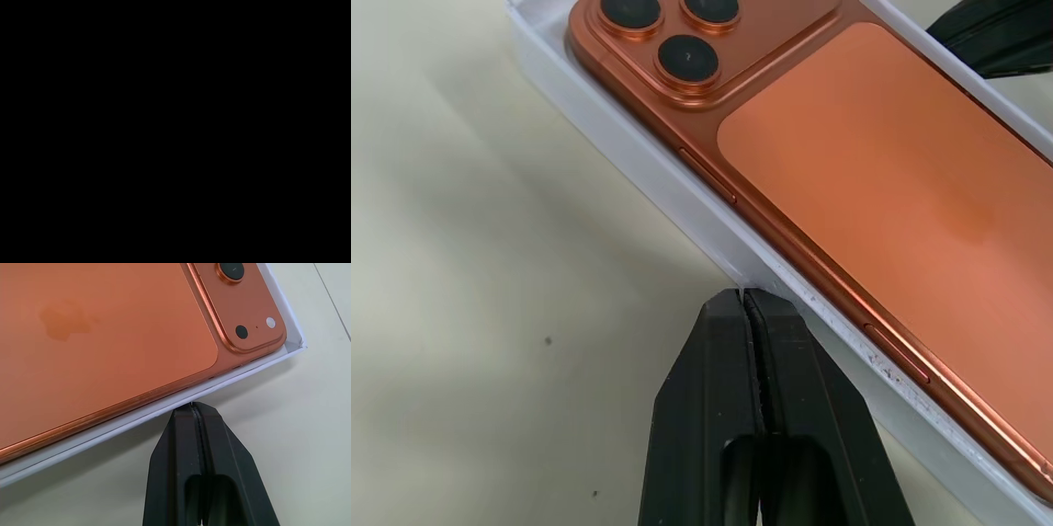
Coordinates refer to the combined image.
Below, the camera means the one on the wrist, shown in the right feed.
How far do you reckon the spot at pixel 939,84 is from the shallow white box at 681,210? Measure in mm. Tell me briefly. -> Somewhere around 74 millimetres.
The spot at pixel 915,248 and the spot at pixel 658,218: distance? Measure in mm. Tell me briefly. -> It's about 58 millimetres.
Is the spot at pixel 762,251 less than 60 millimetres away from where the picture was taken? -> no
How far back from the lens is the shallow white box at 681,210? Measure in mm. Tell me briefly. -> Its depth is about 99 millimetres.
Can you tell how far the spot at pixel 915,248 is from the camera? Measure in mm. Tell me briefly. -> Depth: 90 millimetres.
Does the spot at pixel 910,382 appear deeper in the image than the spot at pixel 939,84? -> no
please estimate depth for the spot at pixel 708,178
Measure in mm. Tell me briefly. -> It's roughly 90 millimetres from the lens.
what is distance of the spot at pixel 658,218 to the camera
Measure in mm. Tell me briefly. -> The camera is 107 millimetres from the spot at pixel 658,218.
